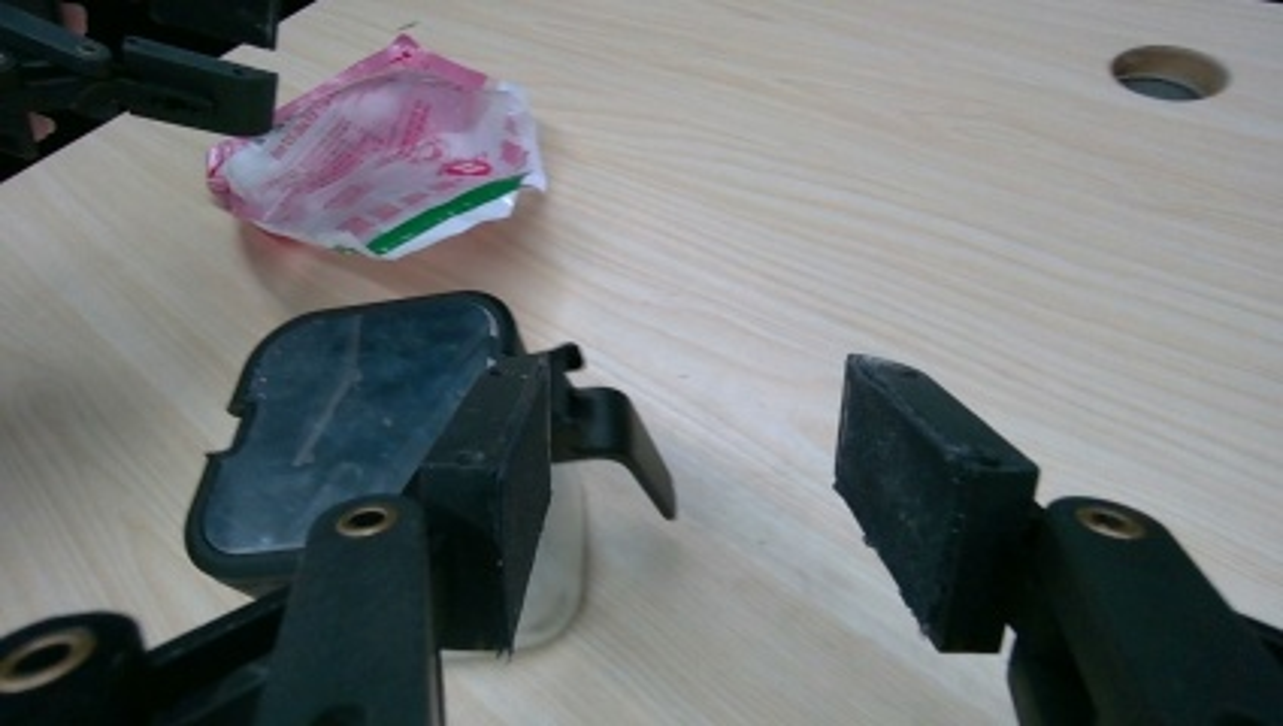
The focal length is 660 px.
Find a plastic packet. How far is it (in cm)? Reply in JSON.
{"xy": [394, 158], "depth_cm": 30.8}
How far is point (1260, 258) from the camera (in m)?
0.251
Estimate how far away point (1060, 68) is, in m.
0.336
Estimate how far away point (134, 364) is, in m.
0.301
